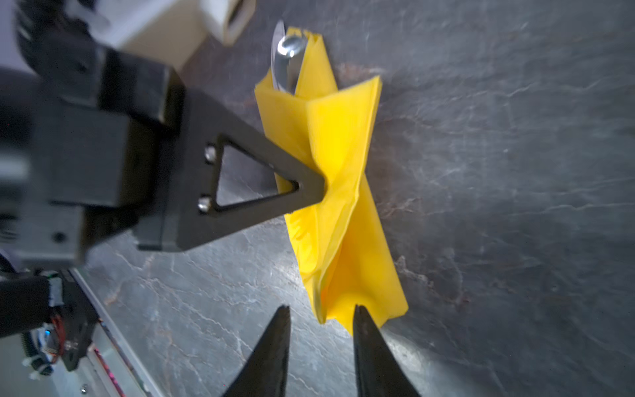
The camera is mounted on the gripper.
Operator: how far r the fingers from the yellow paper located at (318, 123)
In cm, please. No need to be exact. Reply in plain English.
Robot: Looks like 10 cm.
